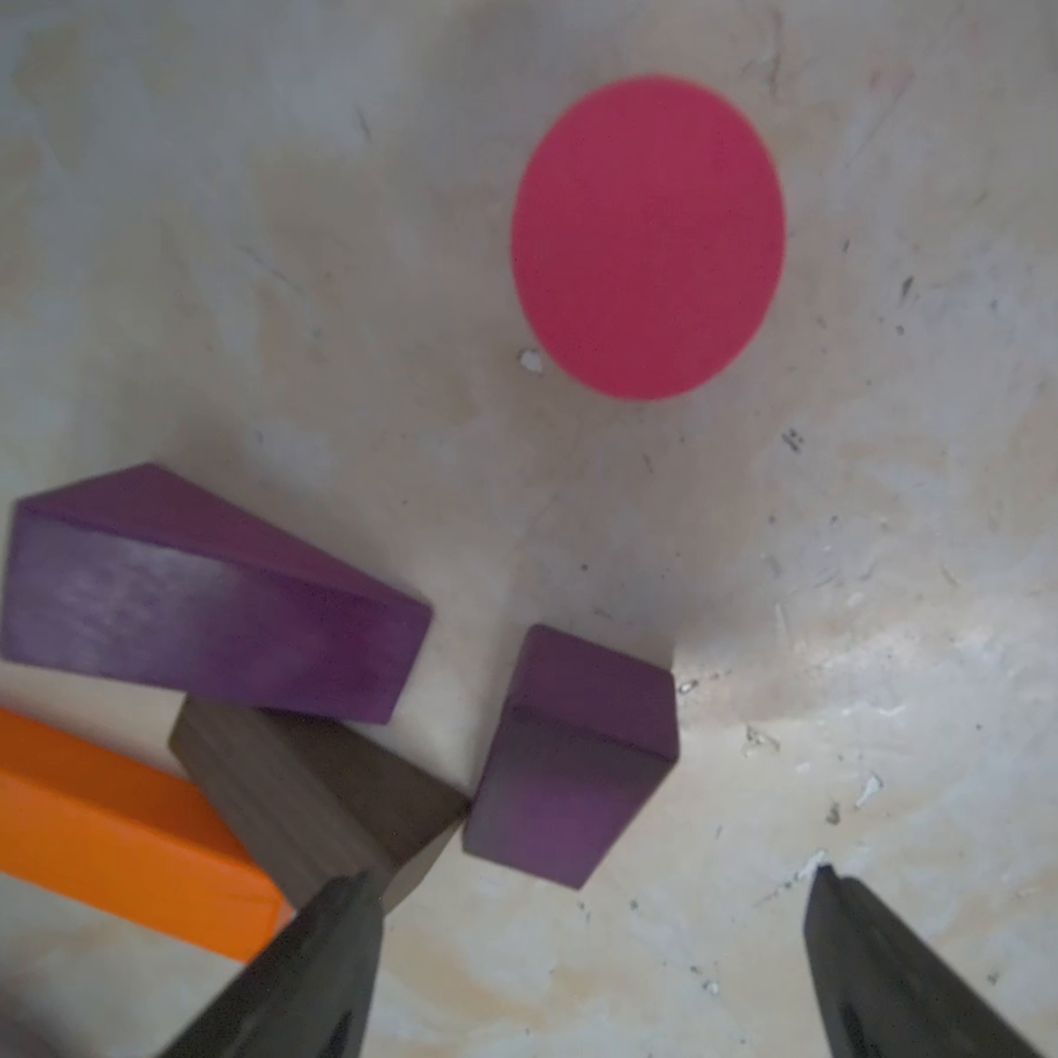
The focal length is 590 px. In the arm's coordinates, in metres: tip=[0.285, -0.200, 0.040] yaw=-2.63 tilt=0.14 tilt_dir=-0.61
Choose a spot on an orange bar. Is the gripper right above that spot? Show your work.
Orange bar: at (67, 824)
Spot straight below the gripper: (581, 832)
Error right in the picture ≈ -0.109 m
Error up in the picture ≈ -0.011 m
Picture right, in the arm's axes = (cos(yaw), sin(yaw)) = (cos(-2.63), sin(-2.63)) = (-0.872, -0.490)
Picture up, in the arm's axes = (-sin(yaw), cos(yaw)) = (0.490, -0.872)
Move = error right × picture right + error up × picture up = -0.109 × (-0.872, -0.490) + (-0.011) × (0.490, -0.872) = (0.090, 0.063) m
New position = tip + move = (0.285, -0.200) + (0.090, 0.063) = (0.375, -0.137) m
Distance to move = √(0.090² + 0.063²) = 0.110 m
Lined up (within 0.02 m)? 0.110 ≥ 0.02, so no
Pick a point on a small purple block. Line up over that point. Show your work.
Small purple block: at (574, 755)
Spot straight below the gripper: (581, 832)
Error right in the picture ≈ -0.001 m
Error up in the picture ≈ 0.019 m
Picture right, in the arm's axes = (cos(yaw), sin(yaw)) = (cos(-2.63), sin(-2.63)) = (-0.872, -0.490)
Picture up, in the arm's axes = (-sin(yaw), cos(yaw)) = (0.490, -0.872)
Move = error right × picture right + error up × picture up = -0.001 × (-0.872, -0.490) + 0.019 × (0.490, -0.872) = (0.010, -0.016) m
New position = tip + move = (0.285, -0.200) + (0.010, -0.016) = (0.295, -0.216) m
Distance to move = √(0.010² + (-0.016)²) = 0.019 m
Lined up already (within 0.02 m)? 0.019 < 0.02, so yes
